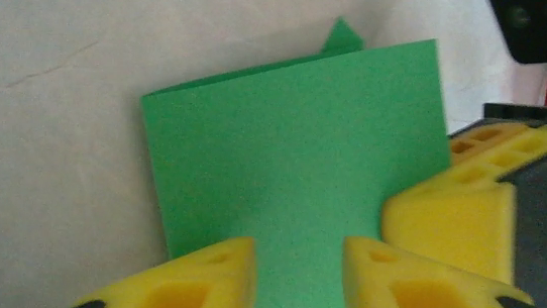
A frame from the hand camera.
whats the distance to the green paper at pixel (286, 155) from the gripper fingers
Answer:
2.5 cm
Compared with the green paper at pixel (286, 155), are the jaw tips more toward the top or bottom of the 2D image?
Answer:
bottom
